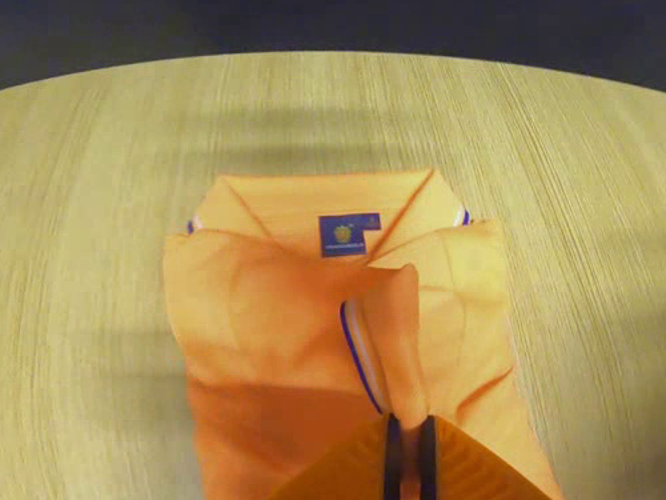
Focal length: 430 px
1. How far would I have to move to get from the sleeve at 390,346 to the shirt at 264,346 in a straight line? Give it in millimetres. A rough figure will do. Leave out the unit.
85
2. How far would I have to move to get from the spot at 219,92 to the spot at 233,147 in a straight line? Give it in millimetres. A rough figure will do. Leave out the unit.
77
3. How far would I have to move to get from the spot at 285,138 to the spot at 520,316 in a straight line? Give it in millimetres. A rough figure will do. Leave out the unit.
230
4. How far would I have to move to get from the spot at 388,200 to the spot at 300,348 in a straight line? Give it in millimetres. A rough figure will do. Leave out the unit.
125
5. How far does the shirt at 264,346 lie from the point of view of this shot? Give it in millimetres. A rough figure will do. Leave out the unit.
222
6. Distance of the sleeve at 390,346 from camera < 400 mm? Yes or no?
yes
